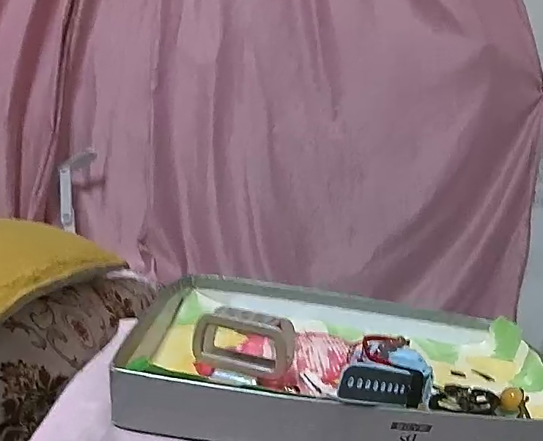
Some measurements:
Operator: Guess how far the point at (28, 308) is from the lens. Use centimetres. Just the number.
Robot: 61.5
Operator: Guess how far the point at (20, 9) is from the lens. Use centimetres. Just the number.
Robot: 130.8
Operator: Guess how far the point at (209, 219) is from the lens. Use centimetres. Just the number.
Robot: 143.9
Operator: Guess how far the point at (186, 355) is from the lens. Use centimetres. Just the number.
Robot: 32.4
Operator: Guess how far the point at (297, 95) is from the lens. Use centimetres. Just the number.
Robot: 141.4
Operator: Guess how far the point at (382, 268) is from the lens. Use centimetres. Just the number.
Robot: 142.4
